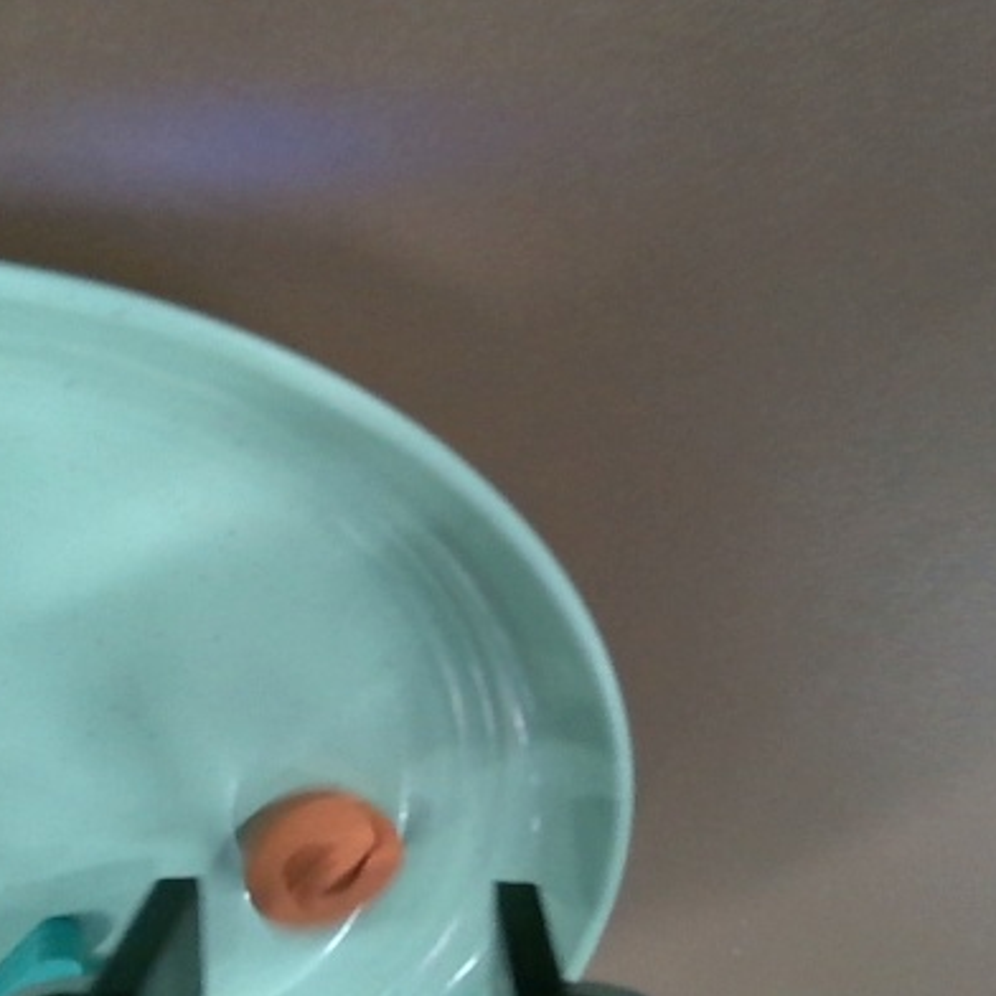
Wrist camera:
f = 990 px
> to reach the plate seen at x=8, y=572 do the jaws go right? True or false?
false
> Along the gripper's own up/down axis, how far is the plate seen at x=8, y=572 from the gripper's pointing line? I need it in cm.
To bring the jaws onto the plate seen at x=8, y=572 vertically in the wrist view, the gripper should travel 6.4 cm up.
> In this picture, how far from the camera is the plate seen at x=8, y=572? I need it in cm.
From the lens, the plate seen at x=8, y=572 is about 13.3 cm away.
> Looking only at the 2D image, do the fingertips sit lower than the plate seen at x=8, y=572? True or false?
True.
